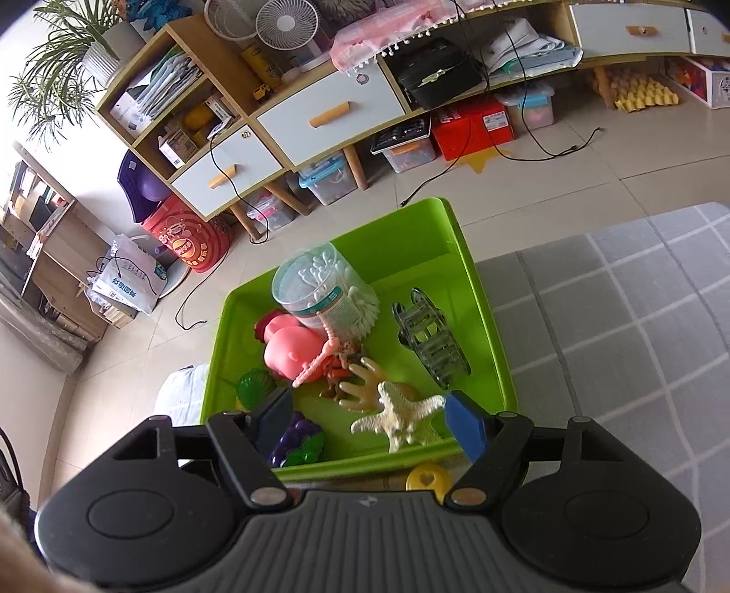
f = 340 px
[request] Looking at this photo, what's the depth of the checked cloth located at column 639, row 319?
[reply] The checked cloth located at column 639, row 319 sits about 195 mm away.
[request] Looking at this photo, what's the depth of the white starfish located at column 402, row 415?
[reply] The white starfish located at column 402, row 415 sits about 212 mm away.
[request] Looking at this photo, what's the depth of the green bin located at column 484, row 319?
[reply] The green bin located at column 484, row 319 sits about 188 mm away.
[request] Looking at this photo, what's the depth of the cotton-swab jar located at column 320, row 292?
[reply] The cotton-swab jar located at column 320, row 292 sits about 261 mm away.
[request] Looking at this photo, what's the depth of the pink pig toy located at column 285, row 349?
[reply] The pink pig toy located at column 285, row 349 sits about 278 mm away.
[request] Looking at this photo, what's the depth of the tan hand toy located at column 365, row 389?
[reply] The tan hand toy located at column 365, row 389 sits about 240 mm away.
